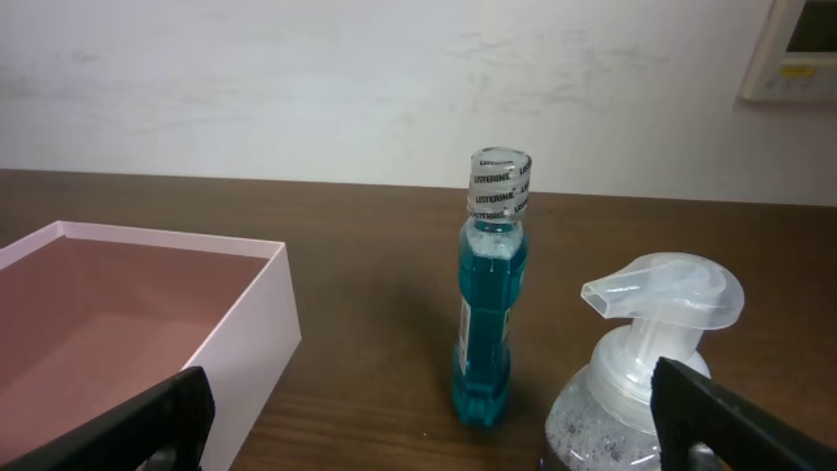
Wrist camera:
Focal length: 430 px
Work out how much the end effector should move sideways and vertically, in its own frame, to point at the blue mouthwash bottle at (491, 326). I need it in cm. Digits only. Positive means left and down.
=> -4.2, 7.3
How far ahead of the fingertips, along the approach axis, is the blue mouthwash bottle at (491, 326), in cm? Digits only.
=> 12.2
